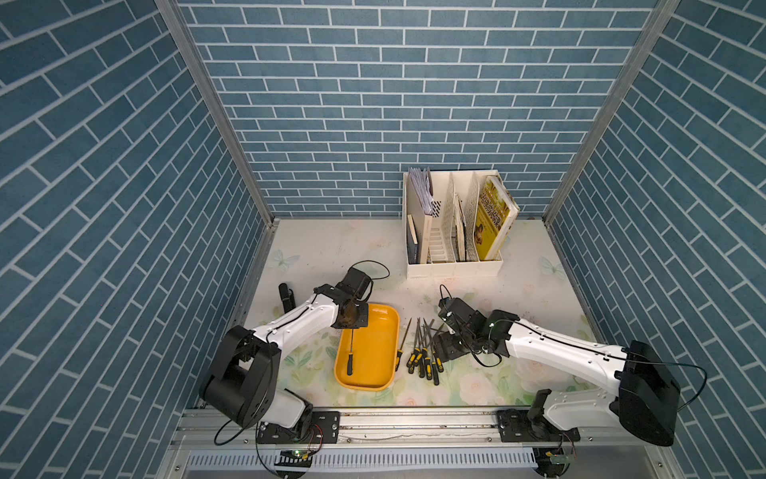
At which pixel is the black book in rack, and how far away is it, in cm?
(413, 249), 93.3 cm
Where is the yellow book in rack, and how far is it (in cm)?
(497, 212), 94.1 cm
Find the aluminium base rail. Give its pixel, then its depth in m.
(452, 438), 0.741 m
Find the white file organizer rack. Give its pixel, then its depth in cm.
(451, 229), 103.2 cm
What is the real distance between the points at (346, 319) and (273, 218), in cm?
73.1
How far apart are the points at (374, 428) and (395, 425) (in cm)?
5.3
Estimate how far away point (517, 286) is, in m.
1.041
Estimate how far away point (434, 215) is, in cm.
116.4
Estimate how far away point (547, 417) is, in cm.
62.9
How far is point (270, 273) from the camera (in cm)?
106.1
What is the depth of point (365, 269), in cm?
107.8
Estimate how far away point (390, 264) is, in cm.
108.9
